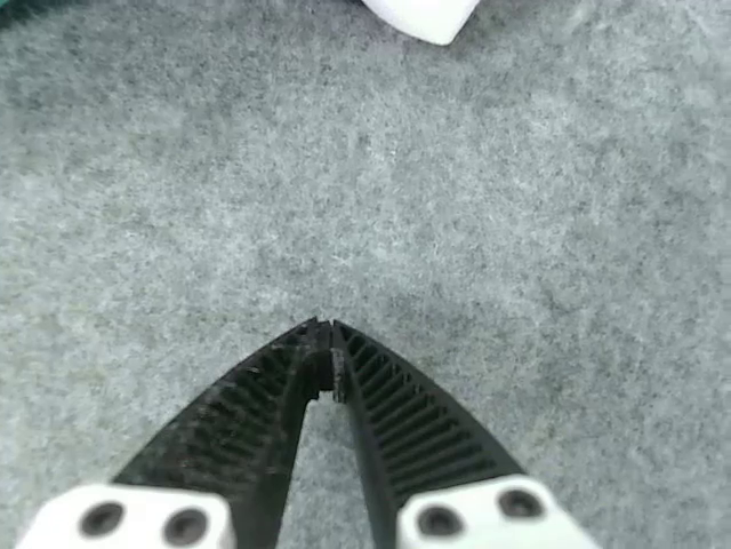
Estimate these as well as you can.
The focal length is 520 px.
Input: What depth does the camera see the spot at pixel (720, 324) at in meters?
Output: 0.148 metres.
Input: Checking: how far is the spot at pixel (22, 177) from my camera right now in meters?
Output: 0.139 metres.
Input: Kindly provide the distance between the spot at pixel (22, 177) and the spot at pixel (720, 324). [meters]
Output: 0.197 metres.
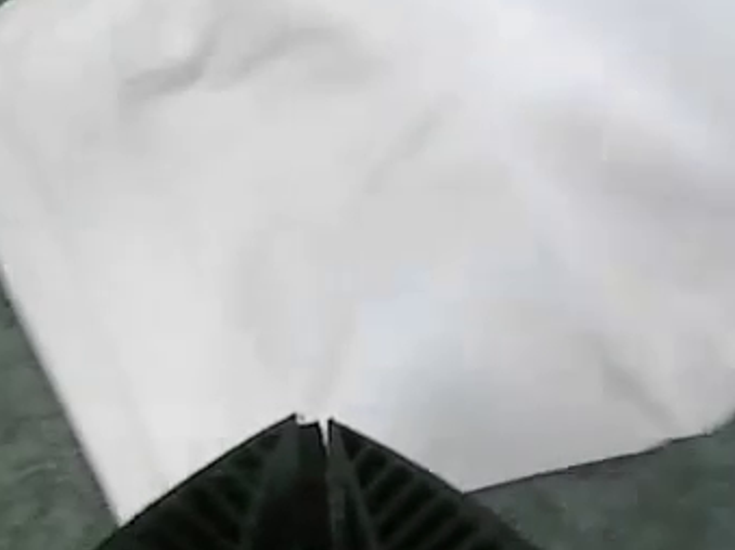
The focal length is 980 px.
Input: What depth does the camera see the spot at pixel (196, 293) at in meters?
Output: 0.187 metres.
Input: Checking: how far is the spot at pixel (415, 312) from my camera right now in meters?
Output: 0.199 metres.
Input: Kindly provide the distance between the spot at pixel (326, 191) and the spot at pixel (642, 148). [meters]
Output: 0.066 metres.
